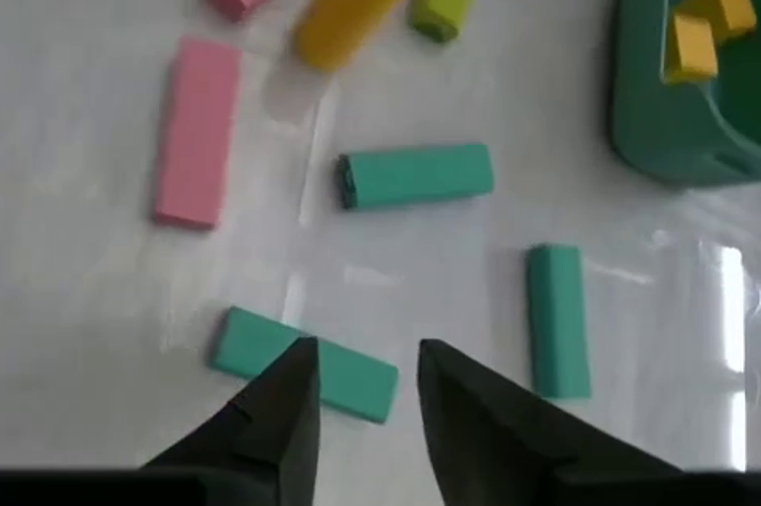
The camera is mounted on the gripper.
Compared with the yellow cube near 691,62, is the pink block near 207,66 on the right or the left in the picture?
left

For reaching the teal block near 561,379, does the yellow cube near 691,62 go up or down in the picture?
down

To bring the teal block near 561,379 to the pink block near 207,66, should the robot move it toward the left or the right side of the image?
left

To place the teal block near 561,379 at the pink block near 207,66, would a person move it down or up in the picture?
up

